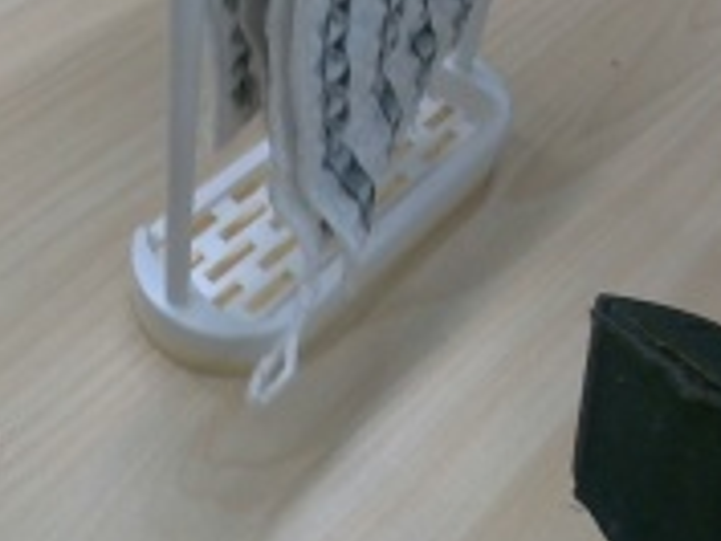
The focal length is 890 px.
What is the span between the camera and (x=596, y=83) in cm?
39.7

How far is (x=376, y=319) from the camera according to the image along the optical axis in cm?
30.5

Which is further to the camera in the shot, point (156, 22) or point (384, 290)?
point (156, 22)

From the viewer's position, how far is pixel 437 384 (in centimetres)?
29.4

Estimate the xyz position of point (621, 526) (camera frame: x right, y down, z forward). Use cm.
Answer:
(2.6, 2.6, 9.5)

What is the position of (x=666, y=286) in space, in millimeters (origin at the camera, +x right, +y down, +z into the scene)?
(105, 6, 333)

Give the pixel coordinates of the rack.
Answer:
(401, 197)

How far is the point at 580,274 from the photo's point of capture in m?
0.331

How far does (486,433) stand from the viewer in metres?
0.286

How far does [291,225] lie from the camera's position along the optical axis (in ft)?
0.737

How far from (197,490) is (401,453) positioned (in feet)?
0.208

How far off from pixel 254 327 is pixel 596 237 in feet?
0.466

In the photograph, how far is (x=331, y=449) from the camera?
273 millimetres

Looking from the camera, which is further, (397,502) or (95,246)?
(95,246)

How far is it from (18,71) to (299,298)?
177 mm

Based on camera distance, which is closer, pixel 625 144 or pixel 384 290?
pixel 384 290

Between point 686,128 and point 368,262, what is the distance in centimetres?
16.8

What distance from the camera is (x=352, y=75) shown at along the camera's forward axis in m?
0.215
